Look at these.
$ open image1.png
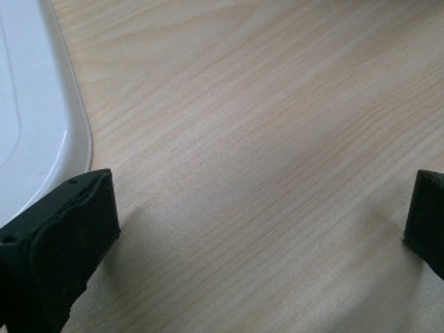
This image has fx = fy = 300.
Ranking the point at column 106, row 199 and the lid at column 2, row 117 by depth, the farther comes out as the lid at column 2, row 117.
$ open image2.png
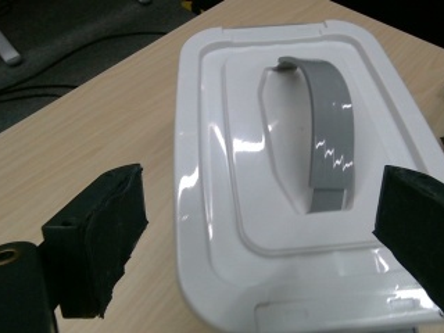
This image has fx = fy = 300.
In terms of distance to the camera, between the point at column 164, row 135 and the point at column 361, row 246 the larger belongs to the point at column 164, row 135.
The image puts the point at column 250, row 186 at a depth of 0.193 m.
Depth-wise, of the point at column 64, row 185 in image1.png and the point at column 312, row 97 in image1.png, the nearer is the point at column 64, row 185 in image1.png.
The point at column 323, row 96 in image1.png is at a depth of 0.123 m.
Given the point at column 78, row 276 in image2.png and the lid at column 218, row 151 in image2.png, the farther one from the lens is the lid at column 218, row 151 in image2.png.
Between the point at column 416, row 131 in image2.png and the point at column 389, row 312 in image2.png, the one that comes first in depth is the point at column 389, row 312 in image2.png.
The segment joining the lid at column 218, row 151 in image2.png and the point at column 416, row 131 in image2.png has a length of 0.138 m.
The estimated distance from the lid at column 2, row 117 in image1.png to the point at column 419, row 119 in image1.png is 0.163 m.
